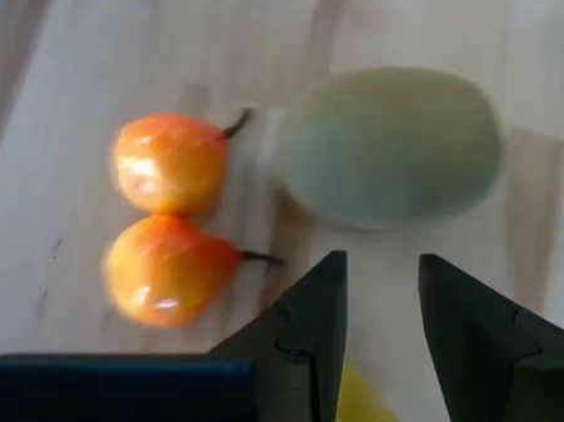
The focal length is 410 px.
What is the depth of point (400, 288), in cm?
15.2
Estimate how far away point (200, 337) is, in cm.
13.0
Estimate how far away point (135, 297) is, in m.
0.106
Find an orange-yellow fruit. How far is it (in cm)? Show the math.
Pixel: (171, 264)
Opposite edges: (127, 228), (205, 306)
Size in the image = sqrt((205 - 127)^2 + (306 - 228)^2) = 110 px
Physical size: about 3.0 cm
Depth = focal length * physical size / size in the image = 410 * 3.0 / 110 = 11.2 cm
